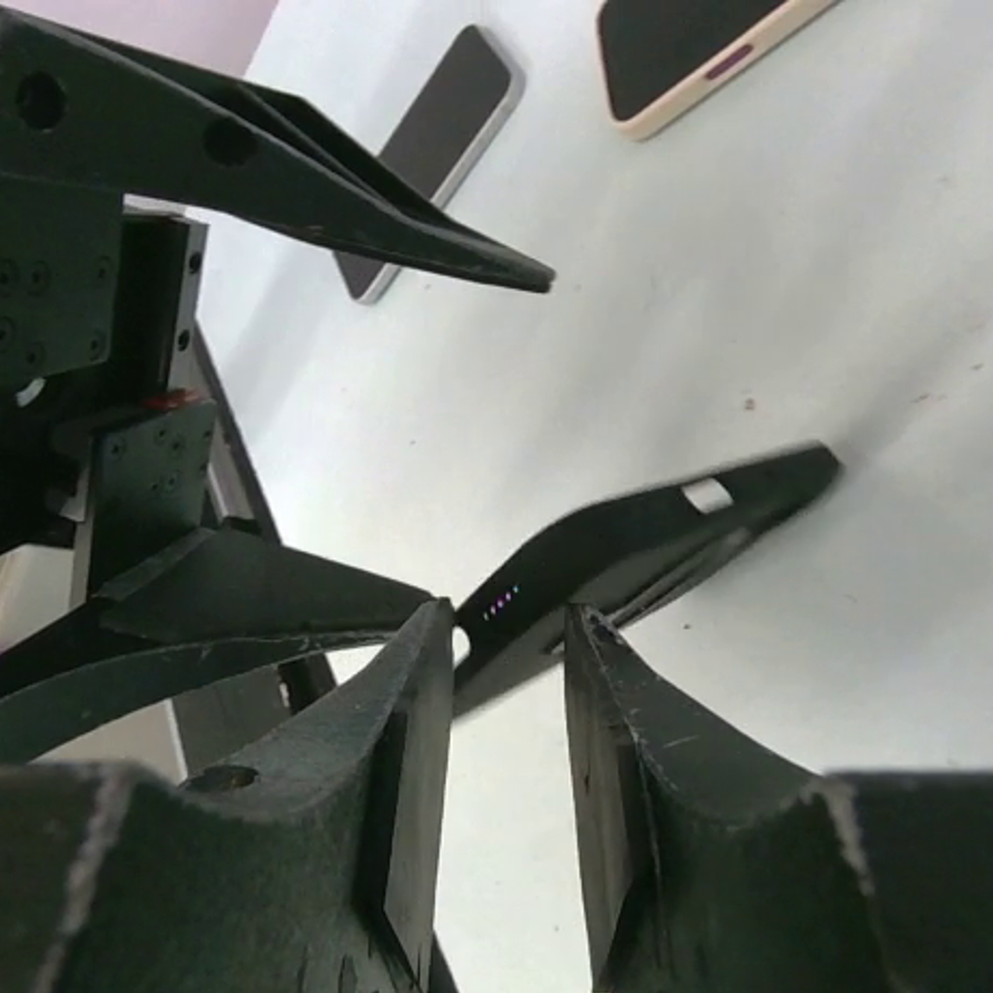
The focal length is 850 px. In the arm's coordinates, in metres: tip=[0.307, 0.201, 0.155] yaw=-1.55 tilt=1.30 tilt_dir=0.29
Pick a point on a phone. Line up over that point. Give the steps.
Phone: at (457, 113)
Going straight down, the gripper lands at: (851, 680)
Error right in the picture ~ -0.162 m
Error up in the picture ~ 0.301 m
Picture right, in the arm's axes = (cos(yaw), sin(yaw)) = (cos(-1.55), sin(-1.55)) = (0.021, -1.000)
Picture up, in the arm's axes = (-sin(yaw), cos(yaw)) = (1.000, 0.021)
Move = error right * picture right + error up * picture up = -0.162 * (0.021, -1.000) + 0.301 * (1.000, 0.021) = (0.298, 0.168) m
Goal = tip + move = (0.307, 0.201) + (0.298, 0.168) = (0.605, 0.369) m
Distance to move = sqrt(0.298**2 + 0.168**2) = 0.342 m
Already lined up (within 0.02 m)? 0.342 >= 0.02, so no
